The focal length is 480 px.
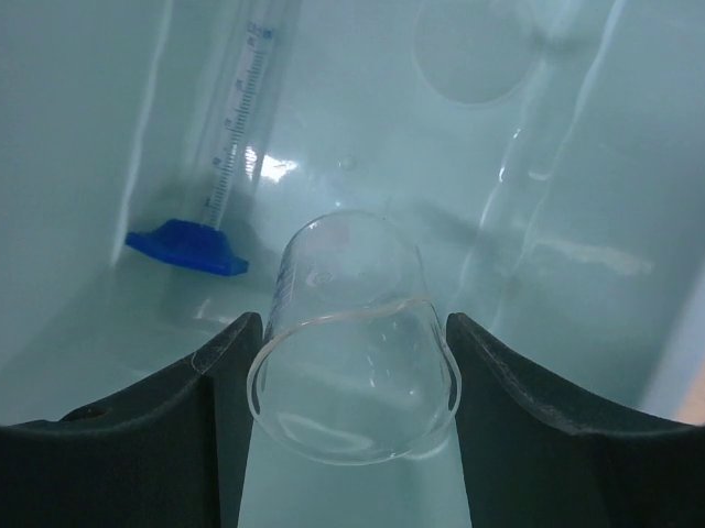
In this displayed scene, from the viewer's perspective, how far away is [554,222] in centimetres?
19.3

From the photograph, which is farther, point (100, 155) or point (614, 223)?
point (100, 155)

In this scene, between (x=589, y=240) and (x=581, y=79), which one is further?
(x=581, y=79)

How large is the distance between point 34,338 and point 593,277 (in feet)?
0.671

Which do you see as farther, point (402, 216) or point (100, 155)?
point (402, 216)

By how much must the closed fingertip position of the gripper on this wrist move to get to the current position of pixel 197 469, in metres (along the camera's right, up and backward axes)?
(-0.028, -0.018, 0.066)

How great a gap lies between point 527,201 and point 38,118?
0.198 meters

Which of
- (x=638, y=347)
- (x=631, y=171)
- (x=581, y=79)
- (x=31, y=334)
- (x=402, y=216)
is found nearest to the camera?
(x=638, y=347)

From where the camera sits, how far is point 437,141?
245 millimetres

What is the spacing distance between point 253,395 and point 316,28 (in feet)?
0.618

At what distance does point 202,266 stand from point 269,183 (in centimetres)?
6.1

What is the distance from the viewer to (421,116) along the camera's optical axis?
0.243 metres

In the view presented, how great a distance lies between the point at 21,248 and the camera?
6.46 inches

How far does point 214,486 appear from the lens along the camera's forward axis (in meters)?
0.093

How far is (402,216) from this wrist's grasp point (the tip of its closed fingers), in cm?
11.6

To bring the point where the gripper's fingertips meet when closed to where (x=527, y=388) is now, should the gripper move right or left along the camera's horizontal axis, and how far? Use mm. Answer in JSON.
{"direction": "right", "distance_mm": 30}

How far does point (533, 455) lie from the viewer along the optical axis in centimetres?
7.1

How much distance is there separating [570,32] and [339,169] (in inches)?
5.00

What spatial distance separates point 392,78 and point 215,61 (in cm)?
9.0

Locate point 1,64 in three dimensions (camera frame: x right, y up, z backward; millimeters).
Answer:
(-99, 56, -136)

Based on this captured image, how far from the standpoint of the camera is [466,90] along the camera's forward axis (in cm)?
23.9

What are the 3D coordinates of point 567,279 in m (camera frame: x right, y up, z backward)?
(0.077, -0.006, -0.169)

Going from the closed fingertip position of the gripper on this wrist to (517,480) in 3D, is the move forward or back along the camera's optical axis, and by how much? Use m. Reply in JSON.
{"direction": "back", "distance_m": 0.071}

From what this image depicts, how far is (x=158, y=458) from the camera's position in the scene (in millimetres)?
68

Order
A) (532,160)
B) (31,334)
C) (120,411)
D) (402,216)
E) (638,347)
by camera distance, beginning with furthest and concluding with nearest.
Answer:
1. (402,216)
2. (532,160)
3. (31,334)
4. (638,347)
5. (120,411)

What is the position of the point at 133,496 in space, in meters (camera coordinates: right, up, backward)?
(-0.028, -0.030, -0.062)

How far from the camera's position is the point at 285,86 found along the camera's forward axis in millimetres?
244
